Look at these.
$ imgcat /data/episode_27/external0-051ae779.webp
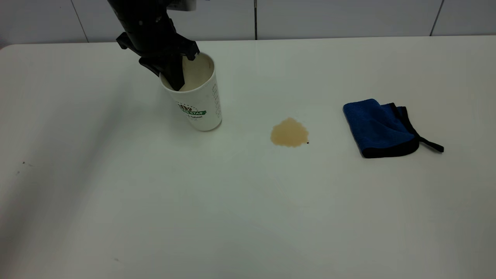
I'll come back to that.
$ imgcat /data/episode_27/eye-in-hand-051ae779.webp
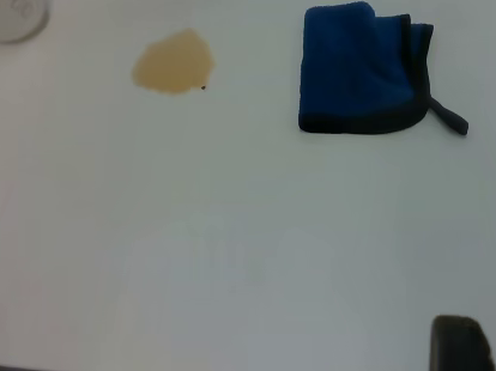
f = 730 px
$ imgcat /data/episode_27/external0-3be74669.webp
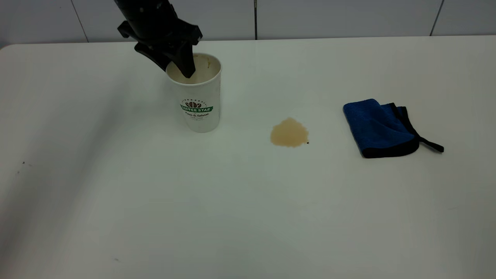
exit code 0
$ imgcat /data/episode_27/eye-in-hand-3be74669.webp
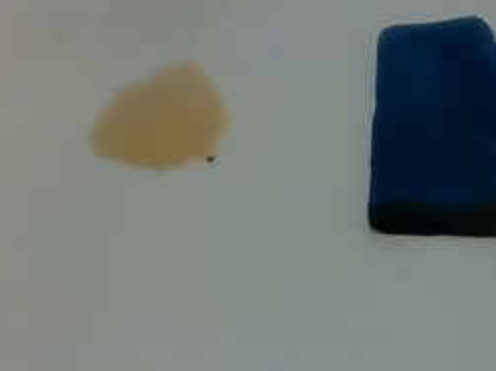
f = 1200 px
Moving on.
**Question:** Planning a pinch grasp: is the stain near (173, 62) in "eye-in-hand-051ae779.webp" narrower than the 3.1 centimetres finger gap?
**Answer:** No.

